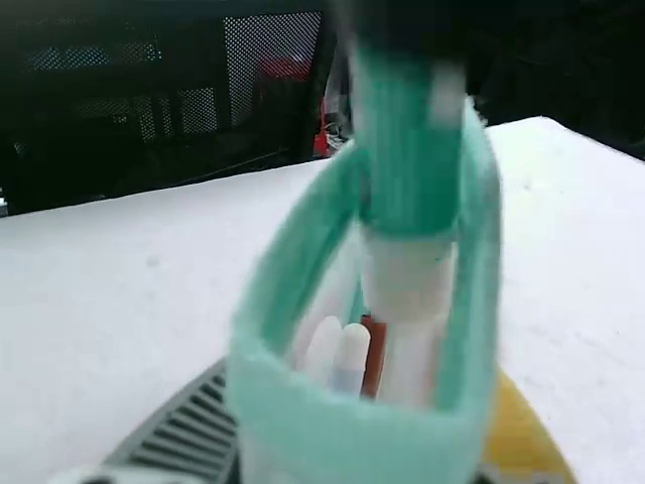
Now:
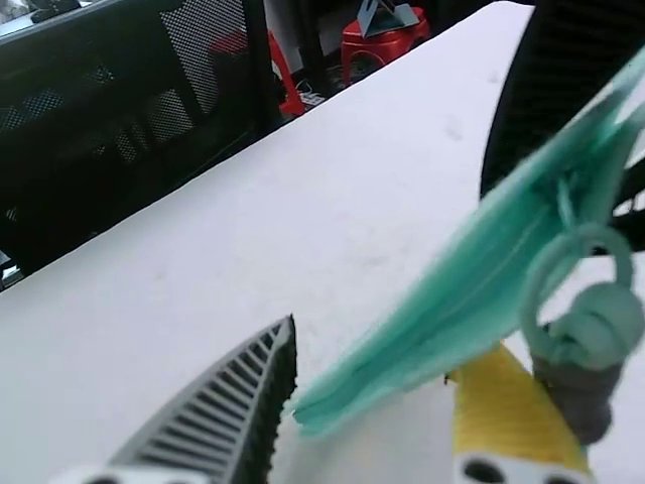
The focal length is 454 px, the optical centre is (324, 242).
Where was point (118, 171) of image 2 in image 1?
[130, 146]
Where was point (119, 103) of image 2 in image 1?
[157, 83]
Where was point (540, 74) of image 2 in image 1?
moved
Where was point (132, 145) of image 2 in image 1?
[154, 126]
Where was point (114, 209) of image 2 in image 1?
[113, 180]
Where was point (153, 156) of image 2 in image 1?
[169, 143]
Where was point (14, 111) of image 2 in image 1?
[54, 55]
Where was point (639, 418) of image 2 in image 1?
out of view
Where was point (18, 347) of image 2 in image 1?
out of view
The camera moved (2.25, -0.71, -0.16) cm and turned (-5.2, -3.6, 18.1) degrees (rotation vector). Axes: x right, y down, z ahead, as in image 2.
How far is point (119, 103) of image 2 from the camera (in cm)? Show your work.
In image 1: (157, 83)
Lens distortion: small
Corrected for the turn = (157, 83) rotated by (5.2, 3.6, -18.1) degrees = (136, 97)
Shift in x = 136 - 119 = 17 px
Pixels from centre = 136 - 324 = -188 px
Depth = (focal length × move right - pixels from centre × move ahead) / shift = (454 × 2.25 - (-188) × (-0.16)) / 17 = (1021.5 - 30.08) / 17 = 991.42 / 17 = 58.3 cm
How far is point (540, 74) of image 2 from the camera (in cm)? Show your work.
In image 1: it moved, so can't triangulate
Estimated depth ≈ 9.9 cm
